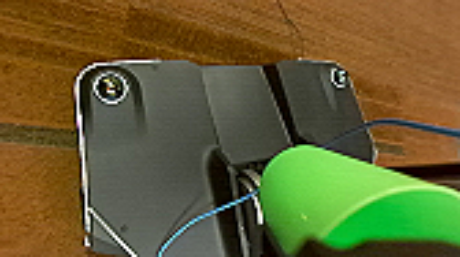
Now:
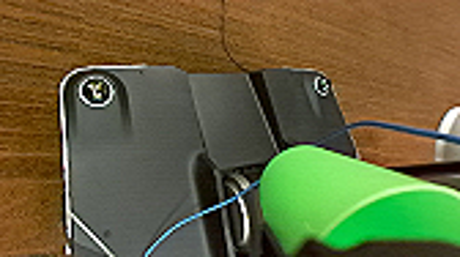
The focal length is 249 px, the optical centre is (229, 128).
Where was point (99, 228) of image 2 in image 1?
[116, 223]
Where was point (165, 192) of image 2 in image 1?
[180, 189]
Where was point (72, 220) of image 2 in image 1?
[91, 215]
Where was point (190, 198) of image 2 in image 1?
[204, 195]
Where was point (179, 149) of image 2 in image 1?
[193, 145]
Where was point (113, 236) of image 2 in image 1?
[129, 231]
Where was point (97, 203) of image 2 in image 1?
[113, 199]
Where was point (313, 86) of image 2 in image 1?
[329, 78]
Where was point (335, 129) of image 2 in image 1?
[351, 126]
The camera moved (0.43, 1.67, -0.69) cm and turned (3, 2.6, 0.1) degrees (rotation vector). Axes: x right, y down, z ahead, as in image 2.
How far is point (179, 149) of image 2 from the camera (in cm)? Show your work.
Match in image 1: (193, 145)
Lens distortion: small
Corrected for the turn = (193, 145) rotated by (-3, -2.6, -0.1) degrees = (181, 158)
Shift in y = 158 - 149 = 9 px, too small to triangulate
Estimated depth ≈ 44.2 cm
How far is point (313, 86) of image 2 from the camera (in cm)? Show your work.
Match in image 1: (329, 78)
Lens distortion: small
Corrected for the turn = (329, 78) rotated by (-3, -2.6, -0.1) degrees = (315, 92)
Shift in y = 92 - 86 = 6 px, too small to triangulate
Estimated depth ≈ 65.7 cm
